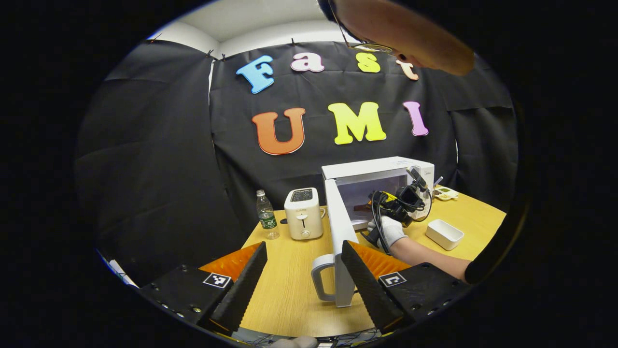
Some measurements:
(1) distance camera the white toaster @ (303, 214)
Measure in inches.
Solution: Estimated at 18.4 in.
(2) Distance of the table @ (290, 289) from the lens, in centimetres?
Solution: I'd say 27.2 cm.
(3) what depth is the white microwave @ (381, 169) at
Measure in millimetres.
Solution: Around 453 mm.
